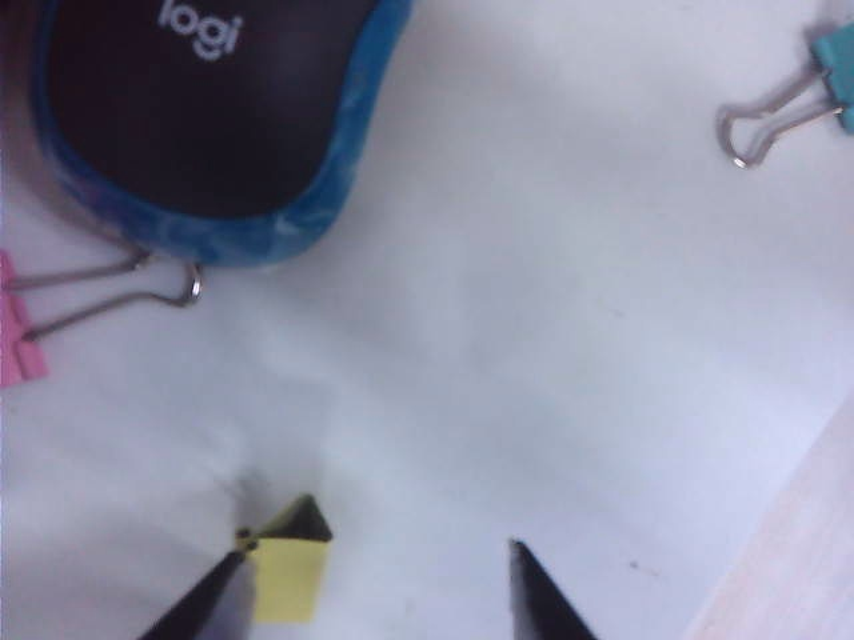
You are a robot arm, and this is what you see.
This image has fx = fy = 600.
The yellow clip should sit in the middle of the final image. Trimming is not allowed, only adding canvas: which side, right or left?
Left.

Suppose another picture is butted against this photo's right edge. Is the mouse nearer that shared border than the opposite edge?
No.

